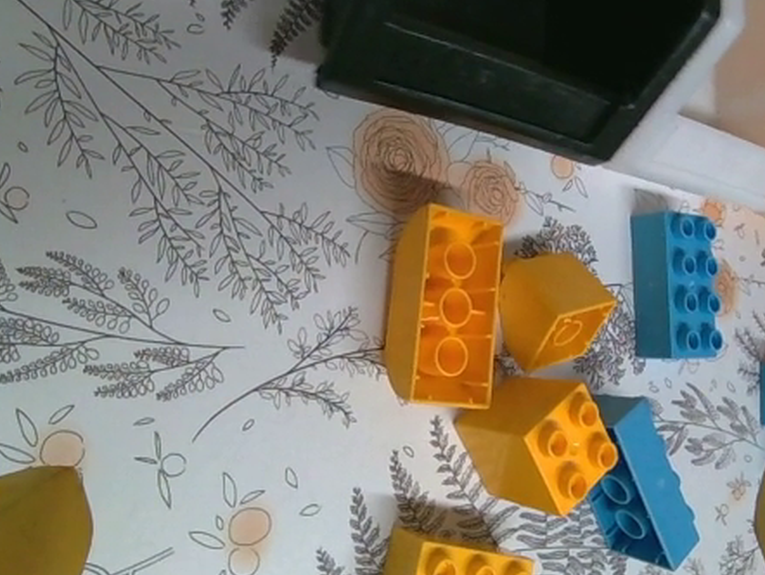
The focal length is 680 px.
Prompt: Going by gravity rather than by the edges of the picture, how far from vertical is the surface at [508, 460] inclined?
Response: About 0 deg.

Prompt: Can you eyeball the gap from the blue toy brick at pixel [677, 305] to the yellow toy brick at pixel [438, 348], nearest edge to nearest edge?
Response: About 9 centimetres.

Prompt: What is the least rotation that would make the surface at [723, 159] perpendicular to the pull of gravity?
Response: About 39 deg.

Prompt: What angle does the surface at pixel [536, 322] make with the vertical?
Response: About 0 deg.

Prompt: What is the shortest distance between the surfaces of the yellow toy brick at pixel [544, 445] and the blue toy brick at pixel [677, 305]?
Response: About 7 centimetres.

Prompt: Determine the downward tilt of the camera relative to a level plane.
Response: About 60 deg.

